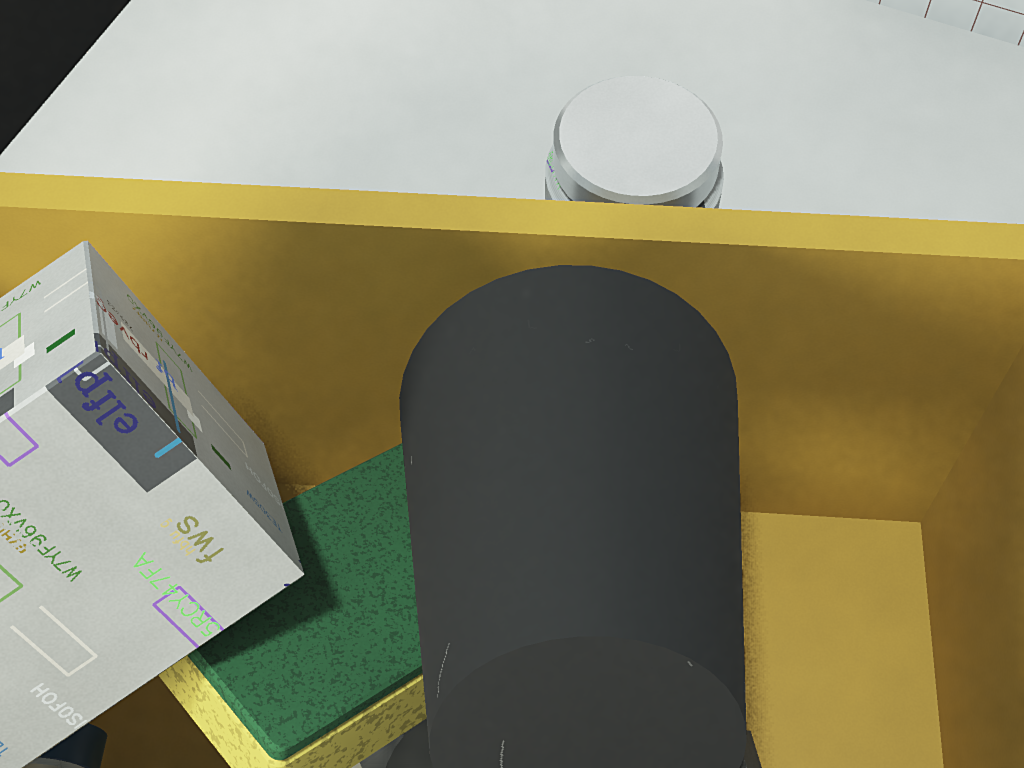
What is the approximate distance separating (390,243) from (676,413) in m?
0.12

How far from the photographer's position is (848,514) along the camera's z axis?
1.699 ft

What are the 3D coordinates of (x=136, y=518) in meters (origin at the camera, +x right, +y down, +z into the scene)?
(-0.083, 0.030, 0.301)

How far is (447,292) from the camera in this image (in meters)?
0.41

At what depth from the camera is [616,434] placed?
0.969 ft

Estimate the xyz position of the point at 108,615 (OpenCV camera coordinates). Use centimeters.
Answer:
(-9.2, 5.3, 31.1)

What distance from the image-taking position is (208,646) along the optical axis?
34.6 centimetres

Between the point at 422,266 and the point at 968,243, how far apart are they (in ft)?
0.51

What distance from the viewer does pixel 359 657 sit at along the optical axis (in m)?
0.35

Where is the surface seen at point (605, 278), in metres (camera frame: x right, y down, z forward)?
(0.023, -0.026, 0.336)

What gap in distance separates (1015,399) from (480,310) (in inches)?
7.20

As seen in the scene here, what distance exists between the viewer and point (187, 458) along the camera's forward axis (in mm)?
298

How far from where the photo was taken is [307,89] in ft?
2.11

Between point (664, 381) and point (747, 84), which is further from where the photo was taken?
point (747, 84)

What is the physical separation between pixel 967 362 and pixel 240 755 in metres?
0.25

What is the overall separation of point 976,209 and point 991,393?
0.19 m

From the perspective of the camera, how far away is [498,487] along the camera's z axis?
289 millimetres

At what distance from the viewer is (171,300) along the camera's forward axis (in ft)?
1.40

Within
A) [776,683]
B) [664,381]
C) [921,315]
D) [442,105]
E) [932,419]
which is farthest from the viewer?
[442,105]

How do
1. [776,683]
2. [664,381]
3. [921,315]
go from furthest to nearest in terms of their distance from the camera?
[776,683] → [921,315] → [664,381]

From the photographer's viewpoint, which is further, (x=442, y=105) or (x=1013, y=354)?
(x=442, y=105)

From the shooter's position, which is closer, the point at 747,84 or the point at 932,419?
the point at 932,419

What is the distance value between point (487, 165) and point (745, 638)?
24.7 centimetres
